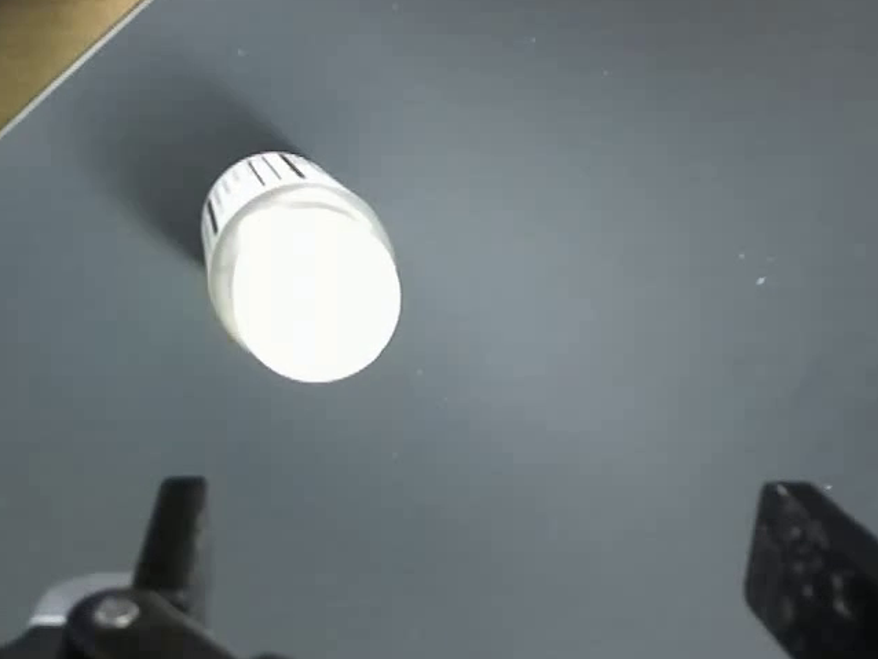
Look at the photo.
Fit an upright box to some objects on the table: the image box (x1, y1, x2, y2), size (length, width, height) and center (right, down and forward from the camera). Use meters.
1. white pill bottle: [202, 153, 402, 384], [0.049, 0.043, 0.111], [-0.045, -0.025, 0.292] m

